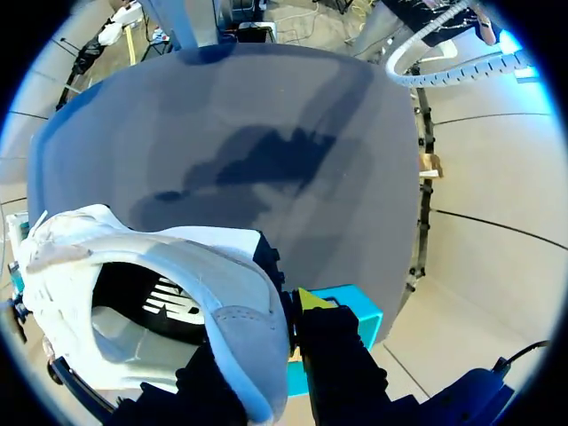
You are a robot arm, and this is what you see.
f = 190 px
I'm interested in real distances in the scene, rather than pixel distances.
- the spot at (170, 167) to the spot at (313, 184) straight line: 318mm
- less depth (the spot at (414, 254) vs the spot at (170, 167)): the spot at (170, 167)
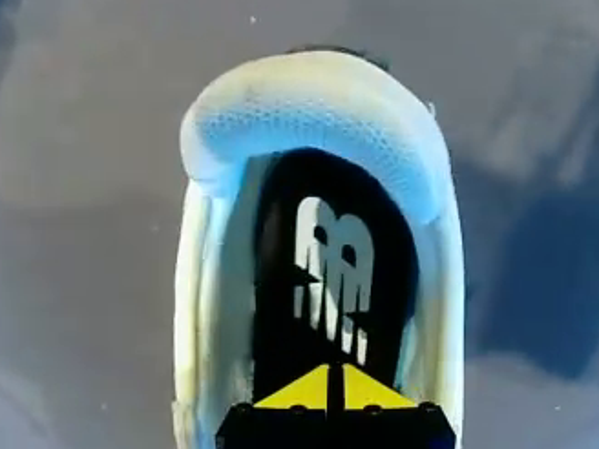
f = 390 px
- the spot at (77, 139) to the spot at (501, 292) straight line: 230mm
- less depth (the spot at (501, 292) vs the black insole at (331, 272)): the black insole at (331, 272)
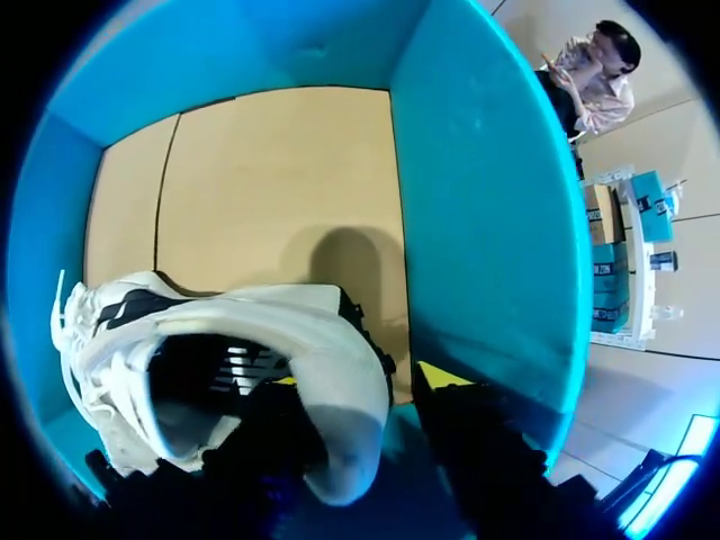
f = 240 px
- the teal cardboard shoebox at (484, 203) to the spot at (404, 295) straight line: 103mm
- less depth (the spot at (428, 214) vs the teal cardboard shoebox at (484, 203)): the teal cardboard shoebox at (484, 203)
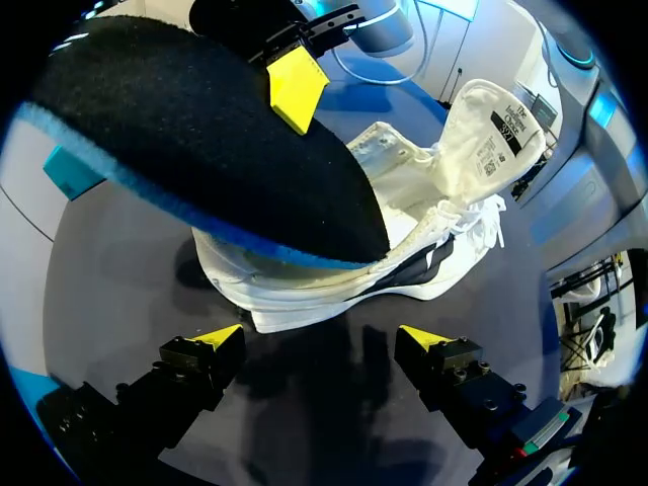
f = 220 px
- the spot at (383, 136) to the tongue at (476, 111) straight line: 69mm
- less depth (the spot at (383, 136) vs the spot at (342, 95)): the spot at (383, 136)
